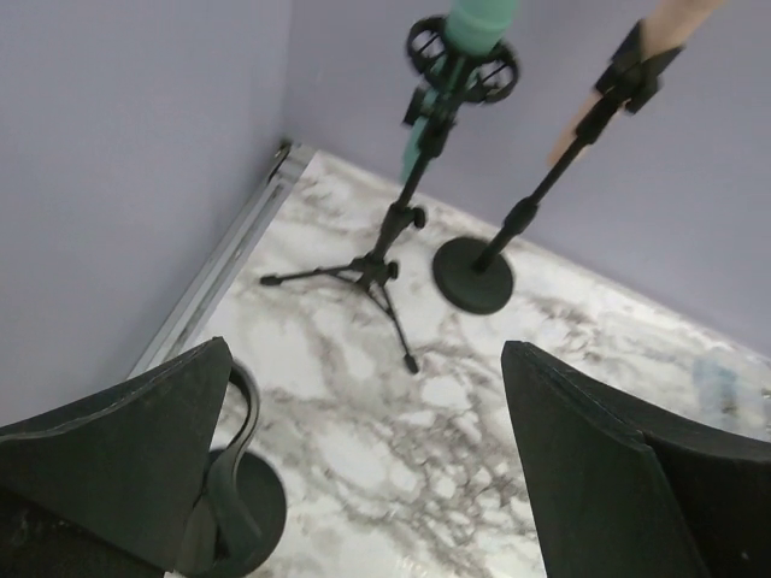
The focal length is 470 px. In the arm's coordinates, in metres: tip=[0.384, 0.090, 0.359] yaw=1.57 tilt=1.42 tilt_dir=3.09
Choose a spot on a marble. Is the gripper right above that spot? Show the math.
Marble: pixel (398, 464)
Going straight down, the gripper lands at: (280, 496)
Offset right in the image ≈ 0.114 m
Offset up in the image ≈ 0.035 m
Image right, in the arm's axes = (cos(yaw), sin(yaw)) = (cos(1.57), sin(1.57)) = (0.001, 1.000)
Image up, in the arm's axes = (-sin(yaw), cos(yaw)) = (-1.000, 0.001)
Move = offset right × image right + offset up × image up = 0.114 × (0.001, 1.000) + 0.035 × (-1.000, 0.001) = (-0.035, 0.114) m
Goal = tip + move = (0.384, 0.090) + (-0.035, 0.114) = (0.349, 0.204) m
Length of the move = √((-0.035)² + 0.114²) = 0.119 m
Lined up (within 0.02 m)? 0.119 ≥ 0.02, so no
